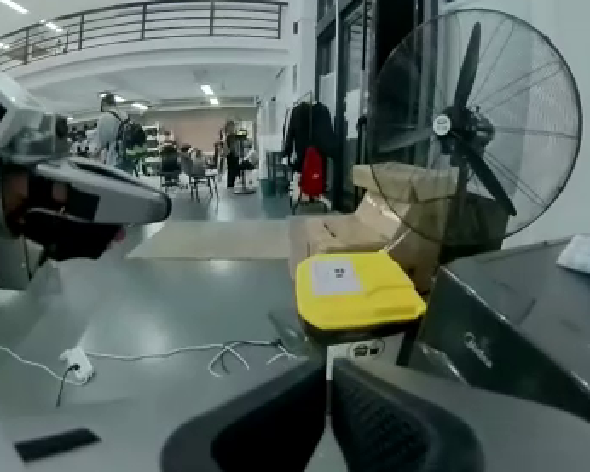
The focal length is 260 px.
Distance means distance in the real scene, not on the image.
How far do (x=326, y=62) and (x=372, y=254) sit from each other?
3561 mm

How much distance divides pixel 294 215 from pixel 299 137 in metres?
0.978

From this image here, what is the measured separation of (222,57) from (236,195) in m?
2.420

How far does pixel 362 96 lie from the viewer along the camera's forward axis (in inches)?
91.91

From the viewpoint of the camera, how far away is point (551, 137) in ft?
1.452

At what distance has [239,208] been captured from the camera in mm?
3616

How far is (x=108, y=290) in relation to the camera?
5.489 ft

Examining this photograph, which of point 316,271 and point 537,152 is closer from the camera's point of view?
point 537,152

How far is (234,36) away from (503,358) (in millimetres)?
5182

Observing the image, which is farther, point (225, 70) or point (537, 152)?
point (225, 70)

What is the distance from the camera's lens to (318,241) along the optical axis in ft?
4.420

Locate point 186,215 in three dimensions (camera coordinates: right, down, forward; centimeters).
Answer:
(-144.4, -26.6, 332.6)

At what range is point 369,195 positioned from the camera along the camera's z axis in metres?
1.613

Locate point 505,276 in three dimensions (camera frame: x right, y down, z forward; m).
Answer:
(0.255, 0.052, 0.251)

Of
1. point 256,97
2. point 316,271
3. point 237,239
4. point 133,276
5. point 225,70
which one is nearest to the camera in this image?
point 316,271

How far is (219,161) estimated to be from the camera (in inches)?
196.37

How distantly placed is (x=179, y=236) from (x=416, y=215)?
2.353 m

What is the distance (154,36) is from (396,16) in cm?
418.0

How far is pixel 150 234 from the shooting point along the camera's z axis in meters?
2.685

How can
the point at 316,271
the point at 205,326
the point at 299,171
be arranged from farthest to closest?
the point at 299,171
the point at 205,326
the point at 316,271

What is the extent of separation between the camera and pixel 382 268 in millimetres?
871

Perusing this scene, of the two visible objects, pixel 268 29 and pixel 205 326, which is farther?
pixel 268 29

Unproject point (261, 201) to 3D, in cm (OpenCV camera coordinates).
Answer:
(-51.8, -52.6, 395.0)
